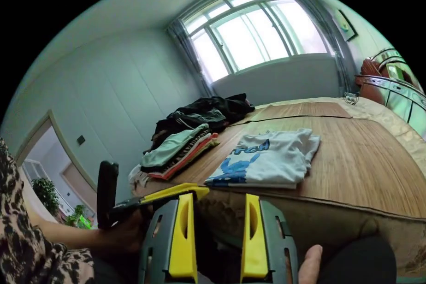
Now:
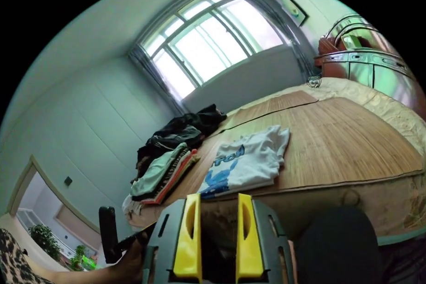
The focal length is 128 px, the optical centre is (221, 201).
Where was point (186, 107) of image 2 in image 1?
[215, 90]
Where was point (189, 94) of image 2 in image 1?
[221, 78]
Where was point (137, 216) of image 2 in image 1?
[141, 188]
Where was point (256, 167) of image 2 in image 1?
[280, 166]
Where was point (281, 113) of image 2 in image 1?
[313, 119]
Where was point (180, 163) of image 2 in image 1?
[198, 143]
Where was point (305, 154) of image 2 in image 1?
[334, 166]
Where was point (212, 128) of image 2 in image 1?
[237, 117]
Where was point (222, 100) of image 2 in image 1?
[254, 92]
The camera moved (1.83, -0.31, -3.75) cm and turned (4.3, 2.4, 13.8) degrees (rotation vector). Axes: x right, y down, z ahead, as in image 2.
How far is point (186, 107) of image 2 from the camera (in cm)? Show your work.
Same point in image 1: (215, 90)
Lens distortion: too large to triangulate
Estimated depth ~ 234.4 cm
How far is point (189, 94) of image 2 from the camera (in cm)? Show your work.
Same point in image 1: (221, 78)
Lens distortion: too large to triangulate
Estimated depth ~ 209.3 cm
